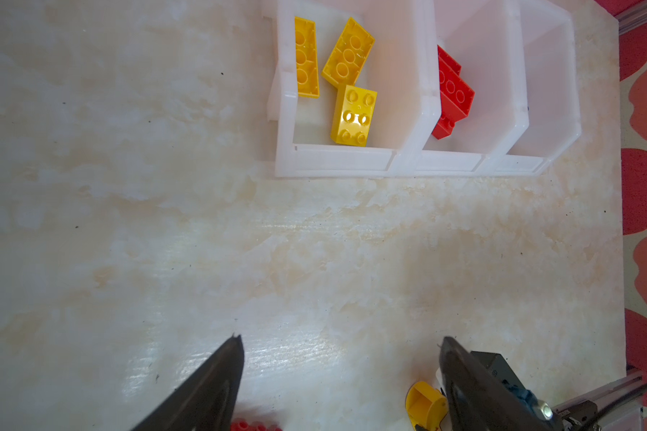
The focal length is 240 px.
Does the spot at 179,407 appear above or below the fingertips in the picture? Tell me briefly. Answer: The spot at 179,407 appears below the fingertips in the picture.
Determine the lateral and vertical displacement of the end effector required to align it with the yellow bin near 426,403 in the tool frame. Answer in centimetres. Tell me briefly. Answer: Shift 9.2 cm right and 19.7 cm down.
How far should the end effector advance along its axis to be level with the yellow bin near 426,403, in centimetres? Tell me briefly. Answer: The yellow bin near 426,403: 8.1 cm.
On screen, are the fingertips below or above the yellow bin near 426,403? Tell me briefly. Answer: In the image, the fingertips are above the yellow bin near 426,403.
